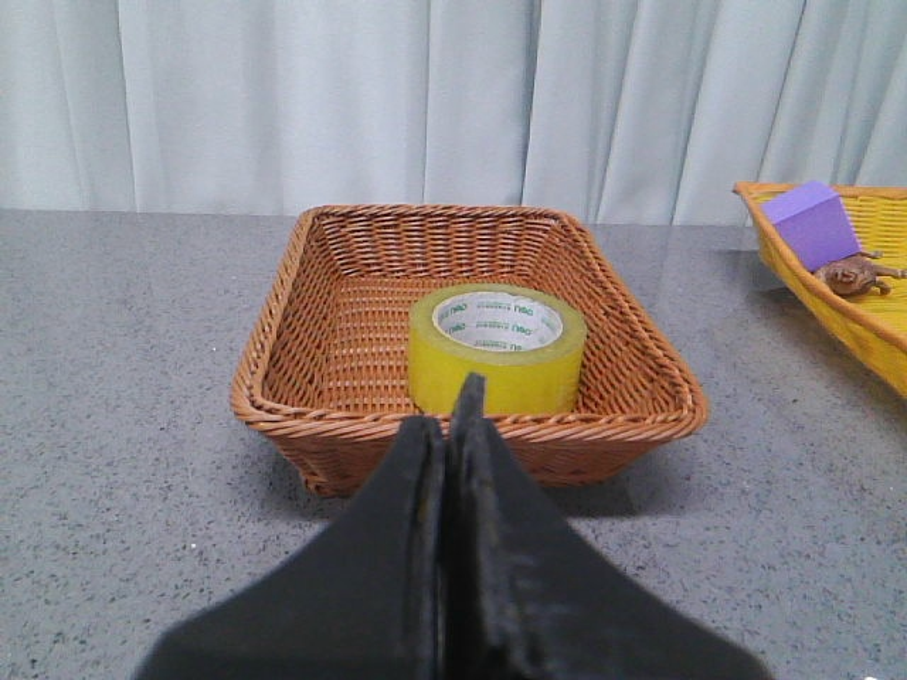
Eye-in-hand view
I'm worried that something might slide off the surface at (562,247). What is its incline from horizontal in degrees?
65
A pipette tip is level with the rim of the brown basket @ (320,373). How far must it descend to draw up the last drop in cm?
5.7
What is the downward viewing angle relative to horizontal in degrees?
28
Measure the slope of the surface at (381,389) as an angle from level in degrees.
1
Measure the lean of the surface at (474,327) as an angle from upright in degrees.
0
